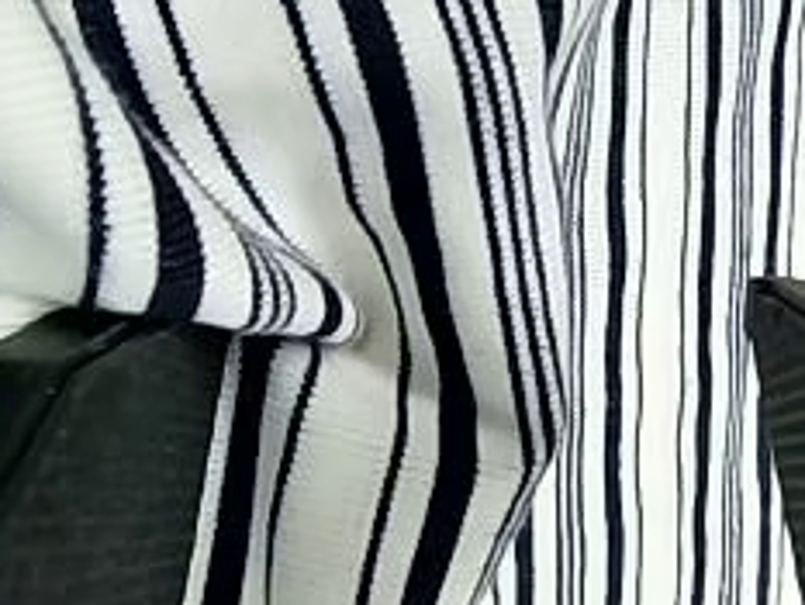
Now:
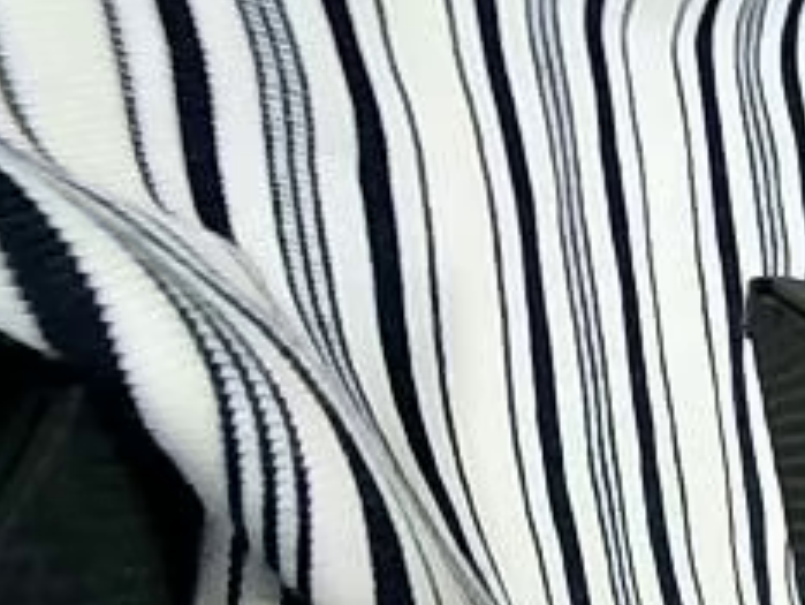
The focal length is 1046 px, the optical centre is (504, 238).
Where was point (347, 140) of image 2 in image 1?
out of view
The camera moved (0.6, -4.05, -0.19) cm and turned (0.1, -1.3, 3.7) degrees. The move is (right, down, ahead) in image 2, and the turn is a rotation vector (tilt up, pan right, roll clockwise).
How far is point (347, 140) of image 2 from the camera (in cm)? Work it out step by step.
In image 1: out of view, so can't triangulate
Estimated depth ~ 10.4 cm
